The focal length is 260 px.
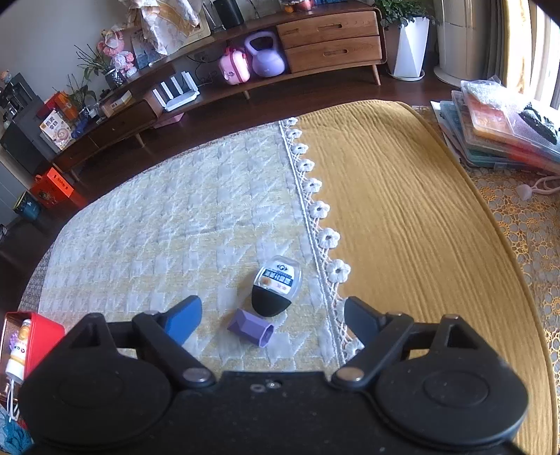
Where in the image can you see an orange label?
(19,354)

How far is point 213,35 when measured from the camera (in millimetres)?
1127

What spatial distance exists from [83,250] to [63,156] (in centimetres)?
190.2

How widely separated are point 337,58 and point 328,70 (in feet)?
0.279

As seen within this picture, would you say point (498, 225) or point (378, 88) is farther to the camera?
point (378, 88)

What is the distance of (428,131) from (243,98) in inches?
57.73

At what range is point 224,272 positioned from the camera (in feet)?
0.824

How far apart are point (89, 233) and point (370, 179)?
0.435 metres

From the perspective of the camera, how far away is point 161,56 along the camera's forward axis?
1.191 meters

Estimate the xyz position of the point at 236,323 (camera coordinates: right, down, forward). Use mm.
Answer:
(-31, 69, 204)

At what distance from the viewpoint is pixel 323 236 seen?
23.8cm

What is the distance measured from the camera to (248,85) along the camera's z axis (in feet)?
4.036

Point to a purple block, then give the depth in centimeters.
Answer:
[252,329], 19.6 centimeters

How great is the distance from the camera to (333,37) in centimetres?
96.9

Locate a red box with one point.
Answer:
[42,336]

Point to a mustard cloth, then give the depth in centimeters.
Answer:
(402,228), 21.9 centimeters

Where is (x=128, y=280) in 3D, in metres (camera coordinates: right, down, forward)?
(-0.181, 0.051, 0.286)

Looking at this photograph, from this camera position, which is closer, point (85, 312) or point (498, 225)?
point (498, 225)

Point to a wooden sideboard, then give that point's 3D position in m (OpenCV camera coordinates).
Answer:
(329,39), at (0.265, -0.974, 0.977)

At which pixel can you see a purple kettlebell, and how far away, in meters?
(264, 56), 1.092 meters

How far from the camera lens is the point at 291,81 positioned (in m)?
1.378

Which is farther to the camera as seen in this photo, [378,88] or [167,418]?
[378,88]

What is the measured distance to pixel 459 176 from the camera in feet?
0.737
